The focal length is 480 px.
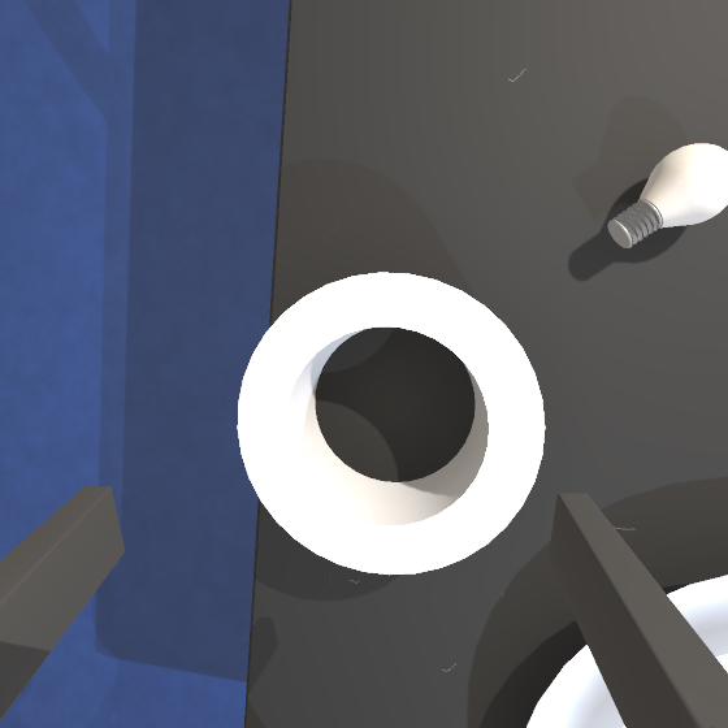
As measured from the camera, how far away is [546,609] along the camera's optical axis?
8.90 inches

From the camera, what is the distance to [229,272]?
1.03 metres

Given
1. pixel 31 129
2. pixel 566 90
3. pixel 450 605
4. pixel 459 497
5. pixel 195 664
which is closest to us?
pixel 459 497

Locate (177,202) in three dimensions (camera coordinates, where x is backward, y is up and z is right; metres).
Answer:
(-1.031, 0.351, -0.404)

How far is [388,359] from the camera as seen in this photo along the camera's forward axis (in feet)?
0.73

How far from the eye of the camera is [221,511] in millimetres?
1092

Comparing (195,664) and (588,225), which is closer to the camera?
(588,225)

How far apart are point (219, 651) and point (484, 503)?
1.21 meters

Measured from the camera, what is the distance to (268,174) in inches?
39.38

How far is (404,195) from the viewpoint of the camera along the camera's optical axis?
0.21 metres

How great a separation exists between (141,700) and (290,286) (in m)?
1.38

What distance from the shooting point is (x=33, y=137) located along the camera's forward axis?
3.472 feet

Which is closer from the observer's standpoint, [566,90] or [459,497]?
[459,497]

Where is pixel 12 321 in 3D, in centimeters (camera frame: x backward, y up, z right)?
(-111.1, 9.9, -82.1)

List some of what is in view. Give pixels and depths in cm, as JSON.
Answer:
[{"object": "bulb", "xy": [676, 194], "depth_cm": 17.8}]

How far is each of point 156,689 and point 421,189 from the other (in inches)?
54.97

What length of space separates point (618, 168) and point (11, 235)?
1292 mm

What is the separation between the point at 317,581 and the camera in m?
0.24
